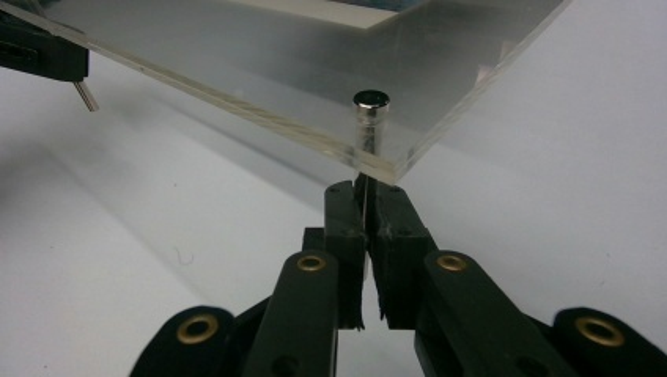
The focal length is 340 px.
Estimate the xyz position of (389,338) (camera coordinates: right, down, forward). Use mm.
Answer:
(23, 62, 140)

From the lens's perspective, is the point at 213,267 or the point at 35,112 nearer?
the point at 213,267

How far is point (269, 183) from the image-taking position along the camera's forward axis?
0.657 ft

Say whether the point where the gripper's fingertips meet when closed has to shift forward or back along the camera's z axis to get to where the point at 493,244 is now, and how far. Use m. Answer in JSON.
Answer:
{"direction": "forward", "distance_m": 0.042}

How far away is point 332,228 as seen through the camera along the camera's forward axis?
78 millimetres

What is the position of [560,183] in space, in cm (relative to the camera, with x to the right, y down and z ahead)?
(11.0, -0.2, 16.5)

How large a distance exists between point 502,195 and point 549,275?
4.2 cm

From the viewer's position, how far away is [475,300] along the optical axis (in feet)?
0.19

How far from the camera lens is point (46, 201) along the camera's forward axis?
229 millimetres

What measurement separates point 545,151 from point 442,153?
51mm

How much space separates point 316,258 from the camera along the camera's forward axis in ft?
0.23

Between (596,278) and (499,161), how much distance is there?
0.07 meters

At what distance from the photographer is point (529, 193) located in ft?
0.54

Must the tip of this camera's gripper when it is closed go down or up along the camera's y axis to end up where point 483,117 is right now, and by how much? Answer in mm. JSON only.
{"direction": "up", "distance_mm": 47}

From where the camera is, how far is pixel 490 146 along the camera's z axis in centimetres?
18.4

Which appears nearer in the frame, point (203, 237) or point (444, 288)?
point (444, 288)

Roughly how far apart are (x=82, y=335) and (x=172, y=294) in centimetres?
4.7

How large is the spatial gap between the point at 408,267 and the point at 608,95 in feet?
0.62

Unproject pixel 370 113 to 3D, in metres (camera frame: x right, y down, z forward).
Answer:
(0.009, -0.018, 0.082)

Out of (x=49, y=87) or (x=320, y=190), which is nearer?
(x=320, y=190)

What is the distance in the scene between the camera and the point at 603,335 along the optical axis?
0.05 m

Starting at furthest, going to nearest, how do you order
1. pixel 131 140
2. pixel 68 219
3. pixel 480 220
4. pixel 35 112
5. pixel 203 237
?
1. pixel 35 112
2. pixel 131 140
3. pixel 68 219
4. pixel 203 237
5. pixel 480 220

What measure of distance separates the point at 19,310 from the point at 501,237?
25.1 centimetres

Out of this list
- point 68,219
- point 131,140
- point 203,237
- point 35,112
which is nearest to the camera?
point 203,237

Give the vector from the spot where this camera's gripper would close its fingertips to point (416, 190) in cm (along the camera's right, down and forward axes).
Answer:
(3.4, -0.5, 6.5)

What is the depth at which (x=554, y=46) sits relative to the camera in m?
0.22

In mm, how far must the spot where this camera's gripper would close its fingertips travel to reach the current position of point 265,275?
78
